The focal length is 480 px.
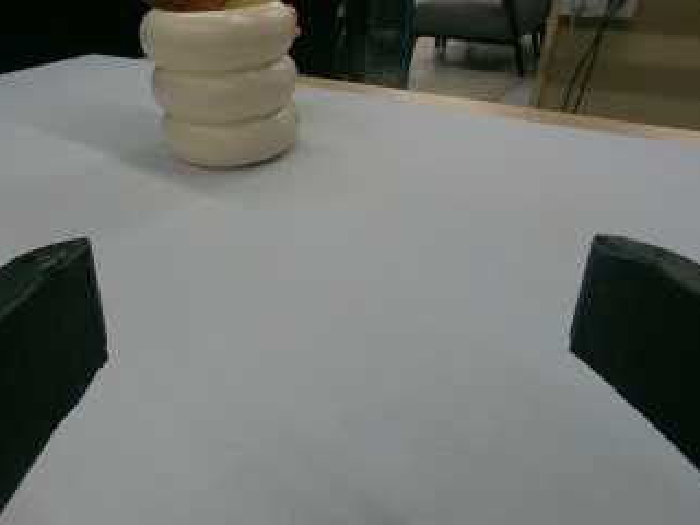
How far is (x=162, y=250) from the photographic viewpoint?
0.810 ft

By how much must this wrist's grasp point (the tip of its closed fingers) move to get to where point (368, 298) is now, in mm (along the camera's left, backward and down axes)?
(-10, -104, 10)

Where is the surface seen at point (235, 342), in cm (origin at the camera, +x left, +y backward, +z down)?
(4.7, -19.2, 3.3)

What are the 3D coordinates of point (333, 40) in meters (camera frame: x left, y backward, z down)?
(0.057, -1.574, -0.736)

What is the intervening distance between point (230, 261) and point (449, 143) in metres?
0.21

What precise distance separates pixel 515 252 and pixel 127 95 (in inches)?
16.99

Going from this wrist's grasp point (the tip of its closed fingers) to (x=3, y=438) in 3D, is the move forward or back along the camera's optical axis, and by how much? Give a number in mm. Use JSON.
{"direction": "back", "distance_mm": 55}

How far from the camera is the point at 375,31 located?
163.1cm

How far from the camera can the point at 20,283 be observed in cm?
6.5

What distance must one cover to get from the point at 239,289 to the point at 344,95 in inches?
12.42

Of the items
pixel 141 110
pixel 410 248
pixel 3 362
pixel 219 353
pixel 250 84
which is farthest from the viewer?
pixel 141 110

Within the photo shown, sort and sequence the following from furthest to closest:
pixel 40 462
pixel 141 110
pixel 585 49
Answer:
1. pixel 585 49
2. pixel 141 110
3. pixel 40 462

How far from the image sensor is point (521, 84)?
3016mm

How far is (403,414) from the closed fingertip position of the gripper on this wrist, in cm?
7.3

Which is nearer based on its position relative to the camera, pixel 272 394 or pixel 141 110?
pixel 272 394

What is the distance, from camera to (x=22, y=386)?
0.06 meters

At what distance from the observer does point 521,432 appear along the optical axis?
0.16 metres

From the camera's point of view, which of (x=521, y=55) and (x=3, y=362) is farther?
(x=521, y=55)

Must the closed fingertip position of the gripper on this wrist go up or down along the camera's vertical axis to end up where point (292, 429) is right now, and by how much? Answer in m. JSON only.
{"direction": "down", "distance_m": 0.050}

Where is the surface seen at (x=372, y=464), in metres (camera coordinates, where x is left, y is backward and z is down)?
(-0.007, -0.150, 0.063)

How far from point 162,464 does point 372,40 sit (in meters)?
1.72

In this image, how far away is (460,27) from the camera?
2986 mm

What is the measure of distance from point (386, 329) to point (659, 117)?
4.772ft

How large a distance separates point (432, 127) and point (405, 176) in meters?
0.10

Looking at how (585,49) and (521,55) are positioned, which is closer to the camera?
(585,49)

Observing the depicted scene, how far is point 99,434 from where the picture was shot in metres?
0.15

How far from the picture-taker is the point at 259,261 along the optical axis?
0.785 feet
